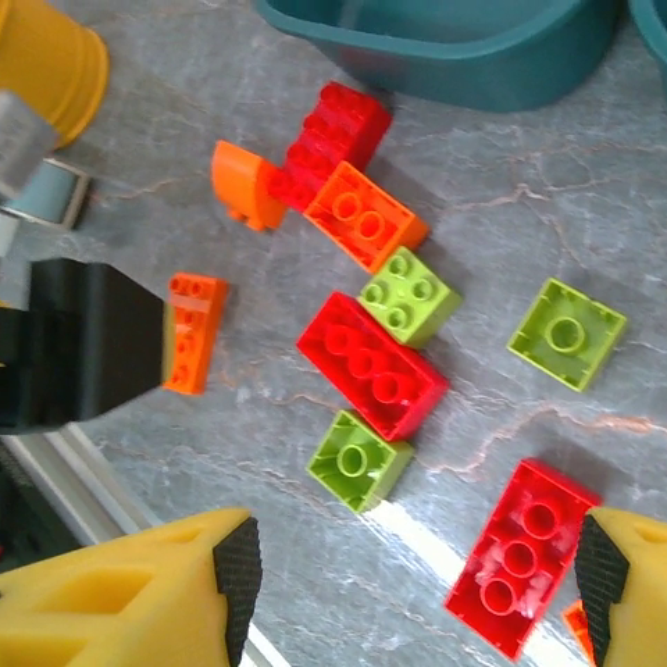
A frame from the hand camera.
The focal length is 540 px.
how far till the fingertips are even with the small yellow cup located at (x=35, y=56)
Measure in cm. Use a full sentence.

The forward offset of the small yellow cup located at (x=35, y=56) from the gripper's fingertips along the approach axis is 29.9 centimetres.

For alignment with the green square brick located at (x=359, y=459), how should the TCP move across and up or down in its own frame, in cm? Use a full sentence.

To center the green square brick located at (x=359, y=459) on the tool axis, the gripper moves 2.5 centimetres to the left and 8.1 centimetres down.

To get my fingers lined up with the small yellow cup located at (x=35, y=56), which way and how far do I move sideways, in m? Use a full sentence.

Measured sideways from the fingers, the position of the small yellow cup located at (x=35, y=56) is 0.232 metres to the left.

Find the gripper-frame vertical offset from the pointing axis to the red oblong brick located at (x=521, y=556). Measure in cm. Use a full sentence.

The gripper's vertical error to the red oblong brick located at (x=521, y=556), expressed in its own frame, is 8.8 centimetres down.

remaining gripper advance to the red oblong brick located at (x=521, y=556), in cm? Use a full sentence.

The gripper's remaining advance to be level with the red oblong brick located at (x=521, y=556) is 7.2 centimetres.

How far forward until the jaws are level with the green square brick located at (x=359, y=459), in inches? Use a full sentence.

The green square brick located at (x=359, y=459) lies ahead of the gripper tips, along the gripper axis, by 4.6 inches.

